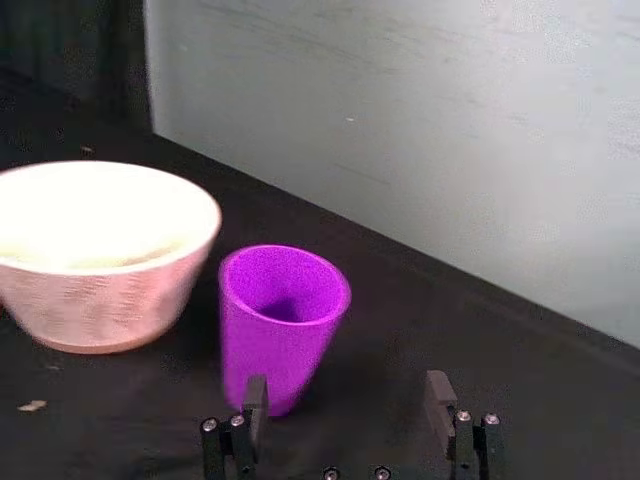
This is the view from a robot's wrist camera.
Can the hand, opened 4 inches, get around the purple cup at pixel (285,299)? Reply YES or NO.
YES.
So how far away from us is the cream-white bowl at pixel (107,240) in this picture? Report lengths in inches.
11.5
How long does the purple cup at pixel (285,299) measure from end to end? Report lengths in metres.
0.102
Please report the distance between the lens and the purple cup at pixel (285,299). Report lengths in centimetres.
24.1
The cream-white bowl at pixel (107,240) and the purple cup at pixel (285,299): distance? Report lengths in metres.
0.151
